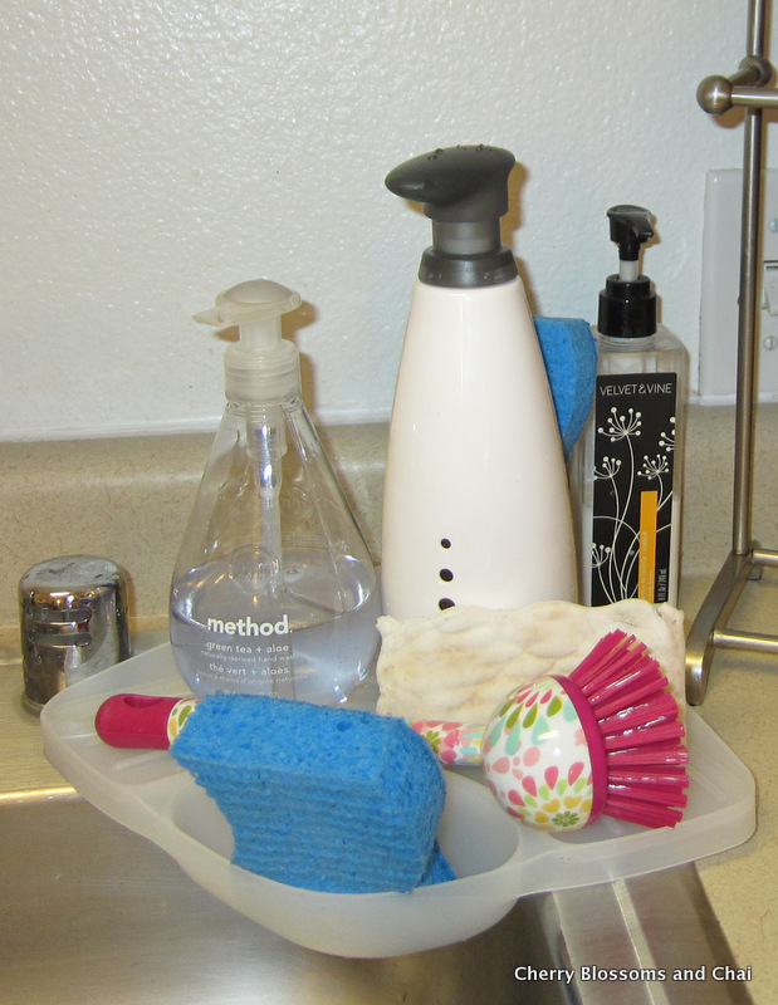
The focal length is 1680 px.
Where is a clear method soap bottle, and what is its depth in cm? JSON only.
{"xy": [272, 535], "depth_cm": 72.0}
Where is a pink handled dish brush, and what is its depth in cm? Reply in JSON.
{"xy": [528, 741], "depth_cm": 60.5}
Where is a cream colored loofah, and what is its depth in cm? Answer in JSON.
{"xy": [508, 653], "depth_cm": 66.2}
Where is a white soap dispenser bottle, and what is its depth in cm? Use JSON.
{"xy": [473, 413], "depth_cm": 65.3}
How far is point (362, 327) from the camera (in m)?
0.807
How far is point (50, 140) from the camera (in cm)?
76.4
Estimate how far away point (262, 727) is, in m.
0.595
